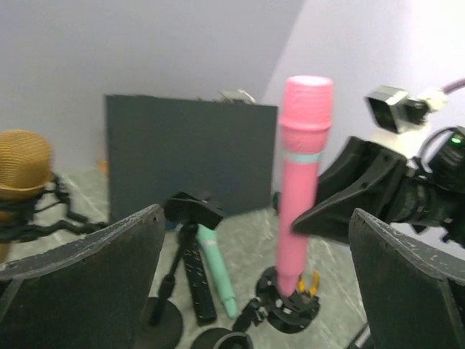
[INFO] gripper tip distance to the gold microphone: 215mm.
